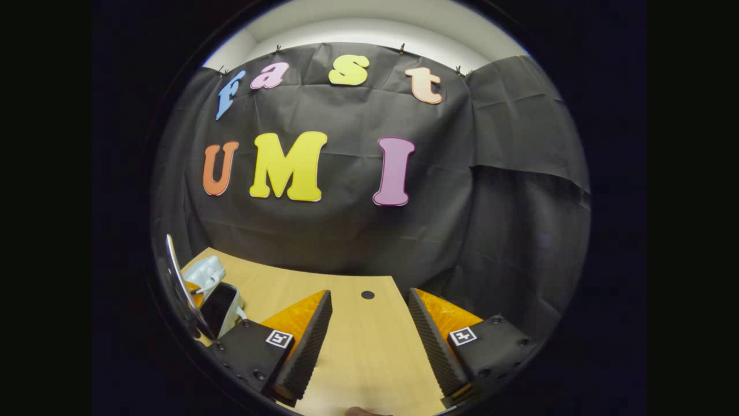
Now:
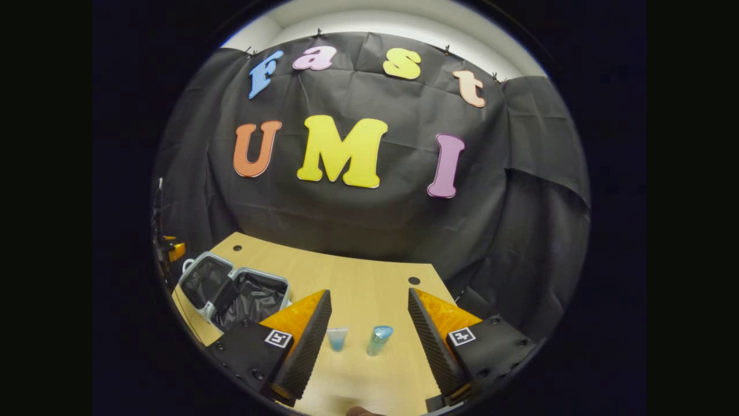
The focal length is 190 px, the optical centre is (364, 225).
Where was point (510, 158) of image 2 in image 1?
[475, 155]
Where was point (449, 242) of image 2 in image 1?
[410, 252]
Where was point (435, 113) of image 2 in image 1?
[382, 117]
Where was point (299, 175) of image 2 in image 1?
[251, 193]
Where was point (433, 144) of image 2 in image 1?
[376, 149]
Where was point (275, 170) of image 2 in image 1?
[234, 188]
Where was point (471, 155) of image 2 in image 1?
[425, 157]
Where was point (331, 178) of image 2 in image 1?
[277, 194]
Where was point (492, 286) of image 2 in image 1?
[467, 295]
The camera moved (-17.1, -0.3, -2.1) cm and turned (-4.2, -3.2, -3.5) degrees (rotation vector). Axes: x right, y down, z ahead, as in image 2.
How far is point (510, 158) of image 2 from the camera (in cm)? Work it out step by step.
In image 1: (475, 155)
Lens distortion: too large to triangulate
Depth by eye ≈ 79.3 cm
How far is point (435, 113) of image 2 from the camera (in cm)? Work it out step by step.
In image 1: (382, 117)
Lens distortion: too large to triangulate
Depth by eye ≈ 66.3 cm
